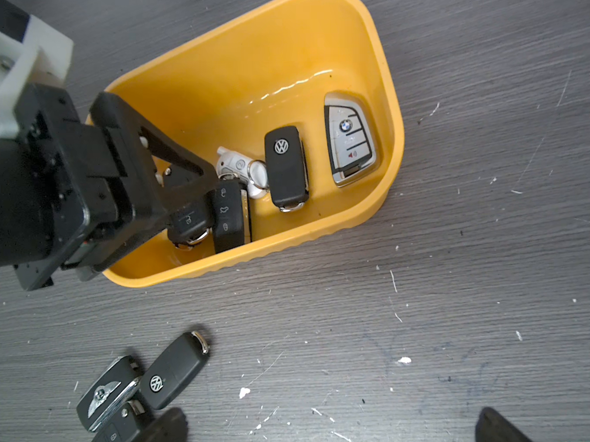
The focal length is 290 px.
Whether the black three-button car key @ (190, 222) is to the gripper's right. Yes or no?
No.
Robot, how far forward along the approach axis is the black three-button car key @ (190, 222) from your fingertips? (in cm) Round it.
It's 16 cm.
